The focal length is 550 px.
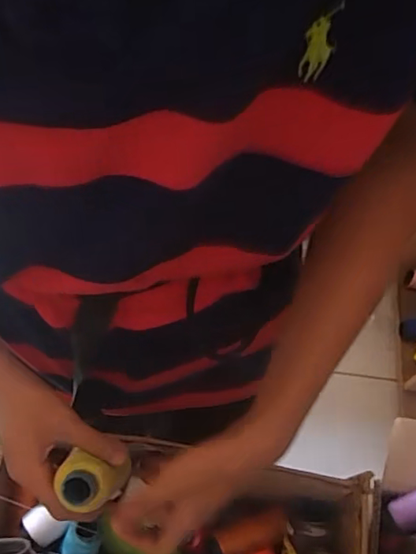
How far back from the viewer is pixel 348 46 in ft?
0.82

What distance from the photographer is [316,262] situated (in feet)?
1.26

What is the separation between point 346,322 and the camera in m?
0.37

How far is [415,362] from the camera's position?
4.523 ft

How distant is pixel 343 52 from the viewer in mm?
253

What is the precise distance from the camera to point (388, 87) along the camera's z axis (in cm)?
25.6

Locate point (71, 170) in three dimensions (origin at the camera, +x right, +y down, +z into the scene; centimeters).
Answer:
(-6.9, -4.8, 27.8)

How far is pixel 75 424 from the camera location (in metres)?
0.39

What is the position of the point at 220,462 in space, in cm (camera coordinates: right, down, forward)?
(0.8, 13.7, 38.1)

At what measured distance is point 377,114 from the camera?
10.28 inches

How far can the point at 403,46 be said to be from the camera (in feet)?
0.81

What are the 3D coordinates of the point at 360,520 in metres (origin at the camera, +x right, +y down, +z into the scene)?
(0.147, 0.242, 0.520)
